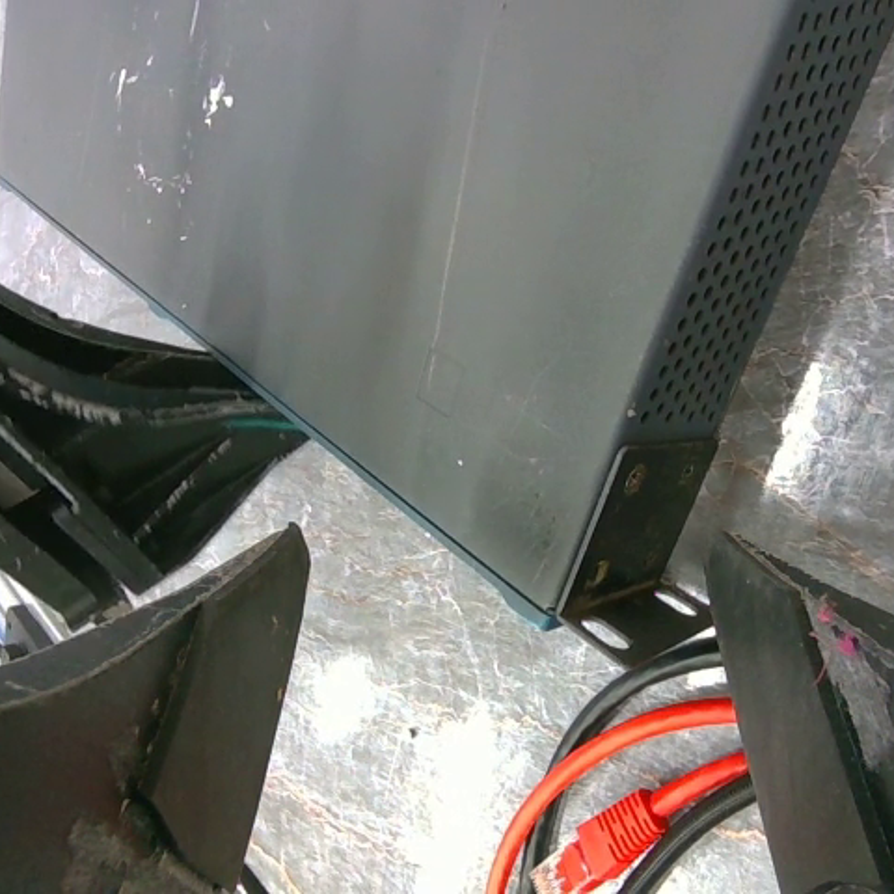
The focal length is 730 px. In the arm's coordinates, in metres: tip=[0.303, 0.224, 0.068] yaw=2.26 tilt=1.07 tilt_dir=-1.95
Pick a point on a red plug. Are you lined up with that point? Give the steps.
Red plug: at (617, 850)
Going straight down, the gripper lands at: (542, 544)
Error right in the picture ≈ 0.000 m
Error up in the picture ≈ -0.079 m
Picture right, in the arm's axes = (cos(yaw), sin(yaw)) = (cos(2.26), sin(2.26)) = (-0.636, 0.772)
Picture up, in the arm's axes = (-sin(yaw), cos(yaw)) = (-0.772, -0.636)
Move = error right × picture right + error up × picture up = 0.000 × (-0.636, 0.772) + (-0.079) × (-0.772, -0.636) = (0.061, 0.050) m
Goal = tip + move = (0.303, 0.224) + (0.061, 0.050) = (0.364, 0.274) m
Length of the move = √(0.061² + 0.050²) = 0.079 m
Lined up (within 0.02 m)? 0.079 ≥ 0.02, so no
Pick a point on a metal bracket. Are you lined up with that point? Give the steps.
Metal bracket: at (641, 559)
Going straight down, the gripper lands at: (542, 544)
Error right in the picture ≈ 0.007 m
Error up in the picture ≈ -0.006 m
Picture right, in the arm's axes = (cos(yaw), sin(yaw)) = (cos(2.26), sin(2.26)) = (-0.636, 0.772)
Picture up, in the arm's axes = (-sin(yaw), cos(yaw)) = (-0.772, -0.636)
Move = error right × picture right + error up × picture up = 0.007 × (-0.636, 0.772) + (-0.006) × (-0.772, -0.636) = (0.000, 0.009) m
Goal = tip + move = (0.303, 0.224) + (0.000, 0.009) = (0.303, 0.233) m
Length of the move = √(0.000² + 0.009²) = 0.009 m
Lined up (within 0.02 m)? 0.009 < 0.02, so yes
